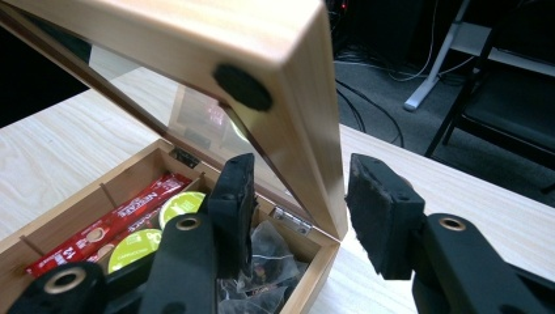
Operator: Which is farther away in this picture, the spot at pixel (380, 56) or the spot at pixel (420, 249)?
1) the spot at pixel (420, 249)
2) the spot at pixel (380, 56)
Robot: 2
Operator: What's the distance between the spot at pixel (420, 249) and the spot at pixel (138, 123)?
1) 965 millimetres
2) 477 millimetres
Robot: 2
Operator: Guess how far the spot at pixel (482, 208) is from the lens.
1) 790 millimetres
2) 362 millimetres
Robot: 2
